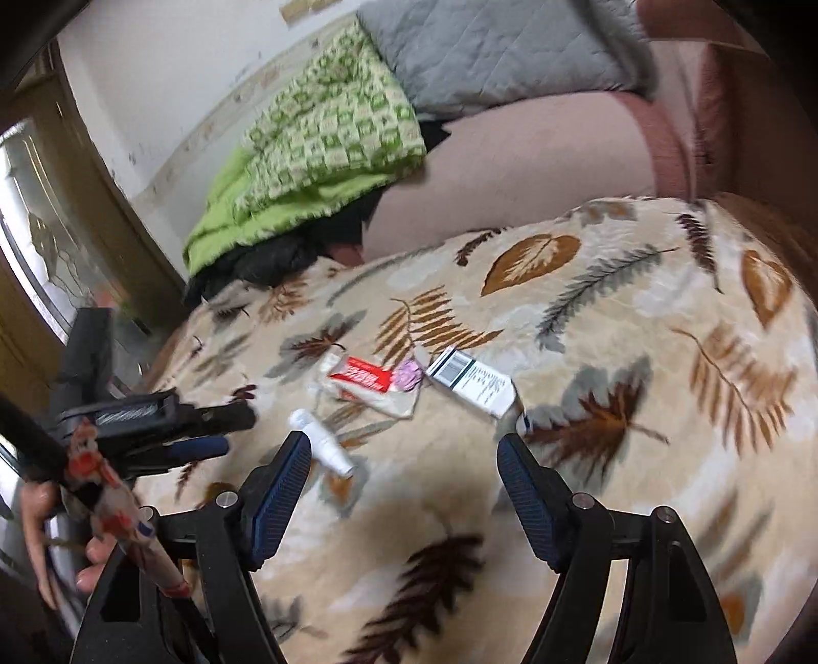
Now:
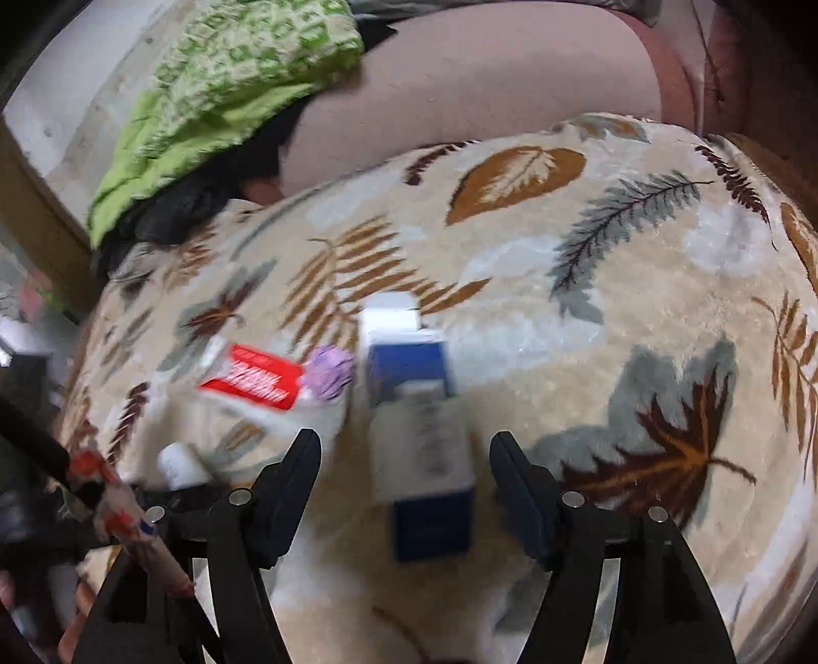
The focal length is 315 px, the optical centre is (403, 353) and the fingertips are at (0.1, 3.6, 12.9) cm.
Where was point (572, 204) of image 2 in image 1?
[562, 280]
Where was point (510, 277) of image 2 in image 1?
[515, 328]
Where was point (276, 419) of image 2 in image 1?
[377, 396]
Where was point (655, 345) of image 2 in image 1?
[596, 363]
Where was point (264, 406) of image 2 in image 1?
[370, 390]
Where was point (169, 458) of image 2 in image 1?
[299, 416]
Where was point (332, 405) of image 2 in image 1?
[408, 394]
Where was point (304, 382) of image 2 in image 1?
[393, 380]
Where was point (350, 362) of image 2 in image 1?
[421, 370]
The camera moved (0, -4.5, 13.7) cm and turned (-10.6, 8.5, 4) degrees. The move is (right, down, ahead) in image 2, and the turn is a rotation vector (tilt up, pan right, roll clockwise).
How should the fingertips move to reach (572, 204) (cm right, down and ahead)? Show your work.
Match in image 1: (562, 280)
Lens distortion: too large to triangulate
Depth by eye ≈ 20.0 cm
Right of the camera ≈ 13.2 cm
Down from the camera ≈ -11.7 cm
From the fingertips = (right, down, depth) − fingertips = (13.2, -11.7, 20.0) − (0.1, 3.6, 12.9) = (13.1, -15.3, 7.1) cm
If I closed now, would that point be between the fingertips? no
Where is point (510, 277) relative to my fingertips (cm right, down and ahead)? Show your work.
Match in image 1: (515, 328)
Lens distortion: small
Without the rotation = (515, 328) rotated by (10.6, -8.5, -4) degrees = (463, 264)
Shift in x = 463 − 510 = -47 px
Pixels from centre = 463 − 403 = 60 px
Depth = (focal length × move right − pixels from centre × move ahead) ÷ shift = (315 × 0 − 60 × 13.7) ÷ (-47) = (0 − 822) ÷ (-47) = -822 ÷ (-47) = 17.5 cm
Right of the camera ≈ 6.3 cm
Down from the camera ≈ -4.5 cm
From the fingertips = (right, down, depth) − fingertips = (6.3, -4.5, 17.5) − (0.1, 3.6, 12.9) = (6.2, -8.1, 4.6) cm
If I closed now, would that point be between the fingertips? no
